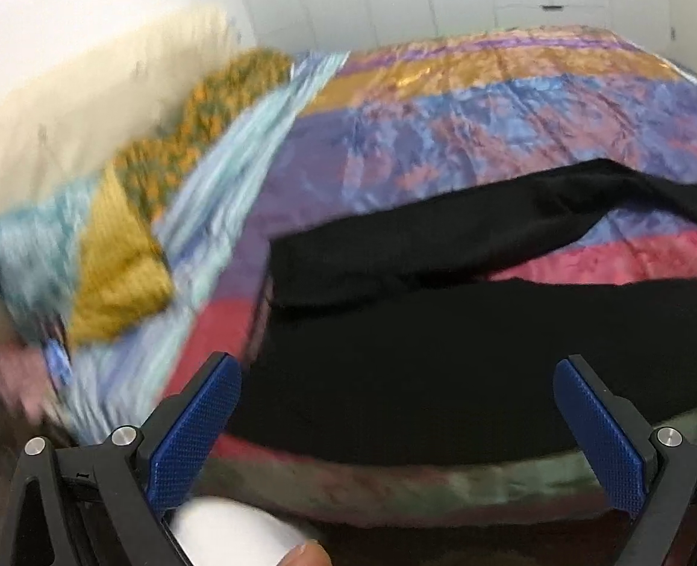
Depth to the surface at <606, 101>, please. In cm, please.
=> about 62.2 cm
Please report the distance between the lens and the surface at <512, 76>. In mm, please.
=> about 841 mm
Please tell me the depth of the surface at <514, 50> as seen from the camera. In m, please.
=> about 1.002 m
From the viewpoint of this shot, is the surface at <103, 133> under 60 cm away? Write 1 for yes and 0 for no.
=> 0
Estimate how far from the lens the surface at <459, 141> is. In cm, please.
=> about 67.1 cm
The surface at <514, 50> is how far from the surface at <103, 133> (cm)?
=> about 133.9 cm
